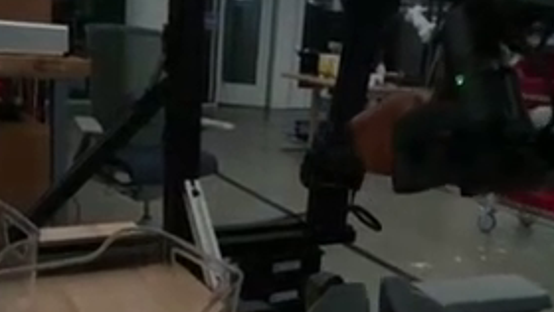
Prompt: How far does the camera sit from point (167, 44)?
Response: about 2.7ft

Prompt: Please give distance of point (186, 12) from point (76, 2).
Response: about 15.4ft

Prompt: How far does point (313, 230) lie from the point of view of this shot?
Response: about 3.1ft

